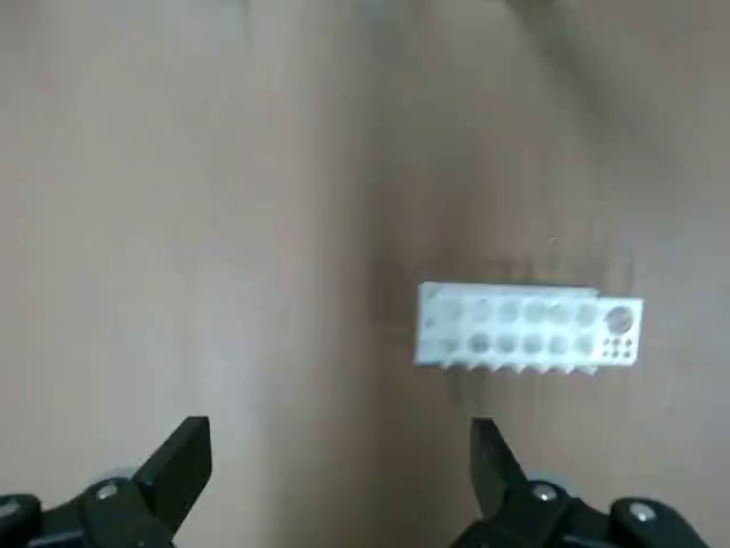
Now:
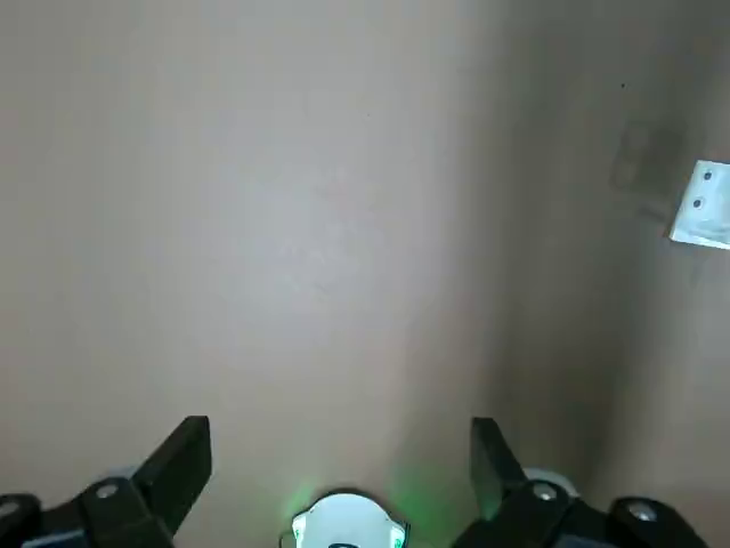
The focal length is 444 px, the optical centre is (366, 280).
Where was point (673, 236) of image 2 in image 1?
[418, 358]
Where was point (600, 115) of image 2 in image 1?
[314, 252]
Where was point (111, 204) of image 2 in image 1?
out of view
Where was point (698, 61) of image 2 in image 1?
[390, 195]
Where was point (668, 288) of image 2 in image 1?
[432, 409]
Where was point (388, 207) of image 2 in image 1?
[124, 365]
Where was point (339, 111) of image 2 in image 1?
[57, 277]
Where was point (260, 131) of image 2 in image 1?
out of view
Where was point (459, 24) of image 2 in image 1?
[159, 186]
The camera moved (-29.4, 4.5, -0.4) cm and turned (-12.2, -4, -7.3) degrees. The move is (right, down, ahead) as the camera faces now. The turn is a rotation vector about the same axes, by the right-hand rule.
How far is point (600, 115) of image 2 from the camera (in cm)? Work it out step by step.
Same point in image 1: (314, 252)
Lens distortion: small
Corrected for the turn = (314, 252) rotated by (12.2, 4, 7.3) degrees = (354, 150)
Shift in x = 354 - 600 = -246 px
Pixels from centre = 354 - 366 = -12 px
Depth = (focal length × move right - pixels from centre × move ahead) / shift = (444 × (-29.4) - (-12) × (-0.4)) / (-246) = (-13053.6 - 4.8) / (-246) = -13058.4 / (-246) = 53.1 cm
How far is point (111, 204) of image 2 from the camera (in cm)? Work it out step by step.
Same point in image 1: out of view, so can't triangulate
Depth by eye ≈ 60.2 cm
